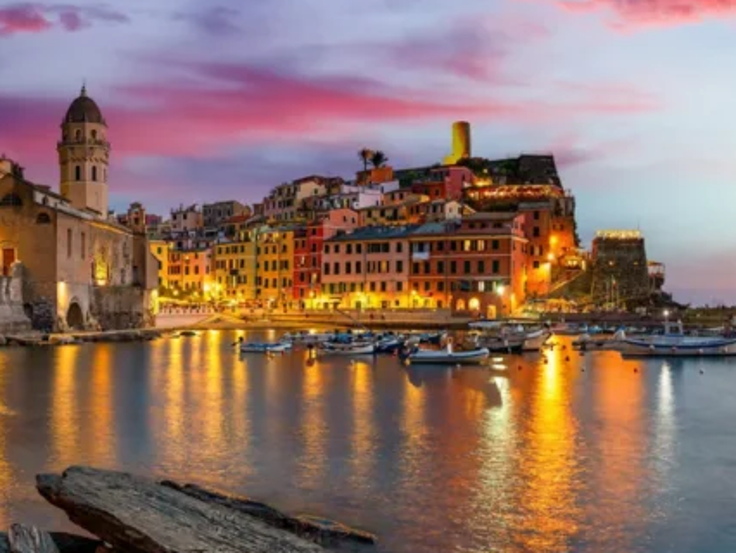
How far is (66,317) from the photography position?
64.5 meters

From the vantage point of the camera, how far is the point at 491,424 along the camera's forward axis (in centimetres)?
2651

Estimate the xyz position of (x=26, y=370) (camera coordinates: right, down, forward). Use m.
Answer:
(-15.85, 4.34, 42.16)

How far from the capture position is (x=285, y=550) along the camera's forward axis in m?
10.3

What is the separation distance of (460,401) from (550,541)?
18381 mm

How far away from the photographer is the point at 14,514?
1482cm

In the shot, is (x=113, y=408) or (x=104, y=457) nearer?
(x=104, y=457)

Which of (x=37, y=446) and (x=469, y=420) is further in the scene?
(x=469, y=420)

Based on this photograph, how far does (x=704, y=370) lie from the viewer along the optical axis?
4666cm

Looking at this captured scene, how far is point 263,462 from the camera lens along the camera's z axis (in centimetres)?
2048

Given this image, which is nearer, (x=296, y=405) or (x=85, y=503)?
(x=85, y=503)

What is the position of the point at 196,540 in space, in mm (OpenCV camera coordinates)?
(-1906, 2926, 10132)

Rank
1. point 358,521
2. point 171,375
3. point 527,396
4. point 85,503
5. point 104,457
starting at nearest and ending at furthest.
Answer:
1. point 85,503
2. point 358,521
3. point 104,457
4. point 527,396
5. point 171,375

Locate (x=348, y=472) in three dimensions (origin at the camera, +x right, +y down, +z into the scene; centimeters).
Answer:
(-40, 414, 1904)

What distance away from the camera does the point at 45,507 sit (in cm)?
1512

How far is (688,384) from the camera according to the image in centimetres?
3991

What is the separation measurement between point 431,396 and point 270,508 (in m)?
20.6

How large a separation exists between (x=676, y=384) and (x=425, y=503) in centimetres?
2683

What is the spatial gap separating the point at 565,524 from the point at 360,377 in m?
26.5

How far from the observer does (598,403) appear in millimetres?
32066

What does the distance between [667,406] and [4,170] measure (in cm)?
6367

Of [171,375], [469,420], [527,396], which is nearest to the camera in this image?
[469,420]

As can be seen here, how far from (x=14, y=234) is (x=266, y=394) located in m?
35.8
